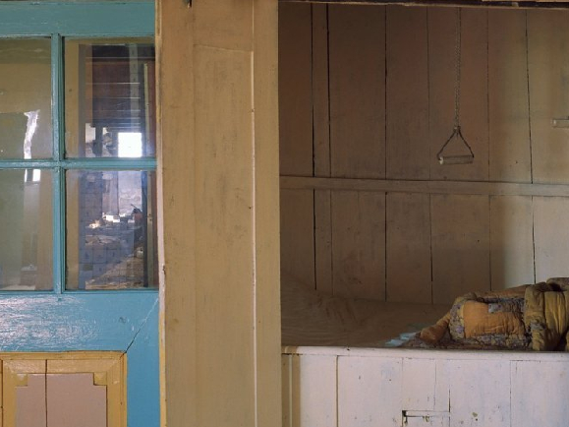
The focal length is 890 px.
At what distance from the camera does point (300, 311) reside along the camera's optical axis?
5.19 meters

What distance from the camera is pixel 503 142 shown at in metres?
5.78

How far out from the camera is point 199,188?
2.90 m

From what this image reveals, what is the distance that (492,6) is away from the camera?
3.25m

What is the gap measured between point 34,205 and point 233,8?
100cm

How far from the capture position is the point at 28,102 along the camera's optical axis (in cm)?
316

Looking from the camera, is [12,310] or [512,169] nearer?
[12,310]

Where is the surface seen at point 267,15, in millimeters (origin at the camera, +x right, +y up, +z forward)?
(-58, 683, 3057)

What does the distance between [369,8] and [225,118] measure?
3.22 metres

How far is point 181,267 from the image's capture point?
2.85 meters

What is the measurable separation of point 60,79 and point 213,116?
24.3 inches

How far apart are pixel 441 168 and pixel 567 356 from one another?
8.93 ft

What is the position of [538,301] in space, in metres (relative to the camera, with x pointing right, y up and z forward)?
(1.03, -0.36, 3.63)

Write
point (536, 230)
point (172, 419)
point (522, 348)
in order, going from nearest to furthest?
1. point (172, 419)
2. point (522, 348)
3. point (536, 230)

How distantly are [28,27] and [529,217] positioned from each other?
3686 mm

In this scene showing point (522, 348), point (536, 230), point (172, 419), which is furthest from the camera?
point (536, 230)

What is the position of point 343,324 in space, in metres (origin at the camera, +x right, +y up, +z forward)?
(0.34, -0.63, 5.10)

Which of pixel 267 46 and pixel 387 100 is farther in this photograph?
pixel 387 100

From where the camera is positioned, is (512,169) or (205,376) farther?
(512,169)

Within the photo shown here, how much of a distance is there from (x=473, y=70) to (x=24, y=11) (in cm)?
344

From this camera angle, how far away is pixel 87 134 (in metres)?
3.16

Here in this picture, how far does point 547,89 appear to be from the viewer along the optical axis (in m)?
5.68

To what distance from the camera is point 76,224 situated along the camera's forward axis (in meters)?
3.16
